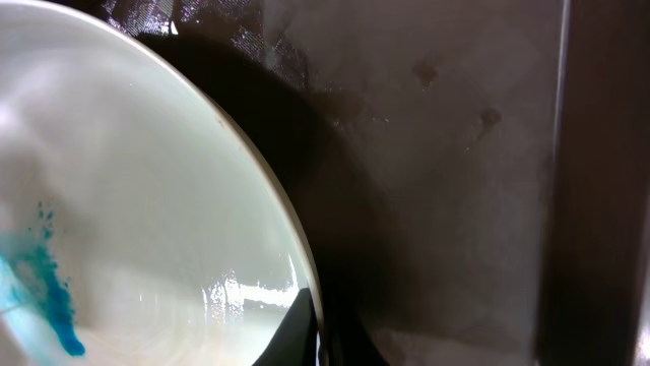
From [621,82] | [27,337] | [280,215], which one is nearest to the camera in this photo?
[621,82]

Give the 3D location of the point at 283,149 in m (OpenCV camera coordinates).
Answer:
(-0.011, -0.009, 0.094)

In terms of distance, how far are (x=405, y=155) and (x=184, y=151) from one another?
2.48 inches

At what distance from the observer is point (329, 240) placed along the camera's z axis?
95 mm

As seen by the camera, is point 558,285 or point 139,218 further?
point 139,218

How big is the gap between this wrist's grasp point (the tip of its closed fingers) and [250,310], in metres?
0.026

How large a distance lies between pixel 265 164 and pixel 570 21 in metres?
0.078

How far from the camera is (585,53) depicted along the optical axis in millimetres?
68

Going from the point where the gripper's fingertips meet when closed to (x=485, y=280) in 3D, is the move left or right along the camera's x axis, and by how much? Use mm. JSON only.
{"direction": "right", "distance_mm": 43}

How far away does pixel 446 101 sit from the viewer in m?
0.078

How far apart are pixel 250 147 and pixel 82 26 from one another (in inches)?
2.34

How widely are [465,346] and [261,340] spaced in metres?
0.061

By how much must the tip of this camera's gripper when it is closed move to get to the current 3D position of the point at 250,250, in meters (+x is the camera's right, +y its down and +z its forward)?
(-0.021, -0.014, 0.004)

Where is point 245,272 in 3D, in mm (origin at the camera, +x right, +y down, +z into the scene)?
(-24, 28, 101)

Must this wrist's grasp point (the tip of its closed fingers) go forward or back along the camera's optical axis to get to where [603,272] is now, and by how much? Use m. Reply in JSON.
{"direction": "back", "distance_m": 0.019}

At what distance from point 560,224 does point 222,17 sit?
10.1 cm

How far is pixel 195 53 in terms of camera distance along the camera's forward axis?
9.5 cm

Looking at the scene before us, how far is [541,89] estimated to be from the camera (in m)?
0.072

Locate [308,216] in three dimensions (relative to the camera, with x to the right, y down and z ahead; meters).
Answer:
(-0.004, 0.010, 0.096)

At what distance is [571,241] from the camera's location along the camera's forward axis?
7.6cm

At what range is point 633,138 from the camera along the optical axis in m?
0.068

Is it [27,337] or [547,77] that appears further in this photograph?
[27,337]

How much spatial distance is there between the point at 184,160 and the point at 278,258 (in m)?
0.040

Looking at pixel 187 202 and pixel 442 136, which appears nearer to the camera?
pixel 442 136

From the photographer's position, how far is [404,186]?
86 mm

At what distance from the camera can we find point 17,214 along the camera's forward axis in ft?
0.419

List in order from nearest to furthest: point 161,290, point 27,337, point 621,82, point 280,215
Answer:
point 621,82
point 280,215
point 161,290
point 27,337
